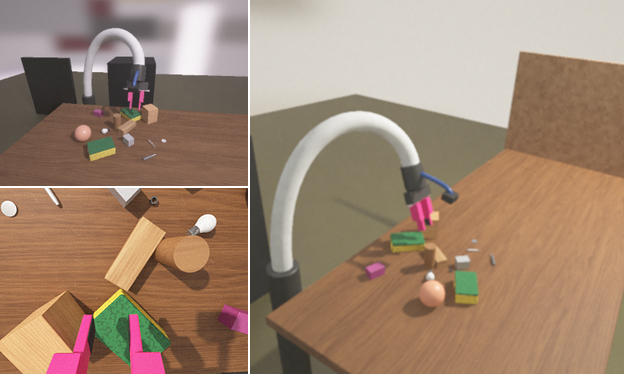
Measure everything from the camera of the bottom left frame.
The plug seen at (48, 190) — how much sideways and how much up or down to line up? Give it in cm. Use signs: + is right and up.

-8, +11

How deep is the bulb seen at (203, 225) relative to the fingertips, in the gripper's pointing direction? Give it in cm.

9

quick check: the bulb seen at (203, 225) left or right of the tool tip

right

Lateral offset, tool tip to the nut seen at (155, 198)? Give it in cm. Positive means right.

+6

